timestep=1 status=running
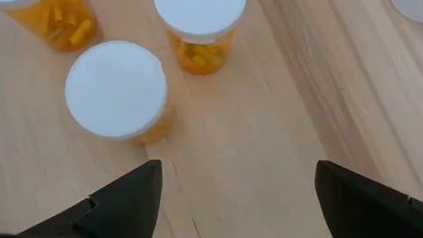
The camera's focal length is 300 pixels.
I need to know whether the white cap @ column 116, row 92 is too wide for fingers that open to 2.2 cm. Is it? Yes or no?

yes

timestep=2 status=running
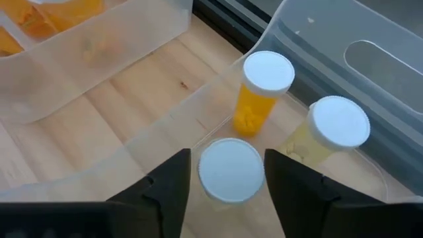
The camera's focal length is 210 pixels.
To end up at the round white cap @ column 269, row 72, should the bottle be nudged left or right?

left

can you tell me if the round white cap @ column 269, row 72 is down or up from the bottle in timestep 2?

up

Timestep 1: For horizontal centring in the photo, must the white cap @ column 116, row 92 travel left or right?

right

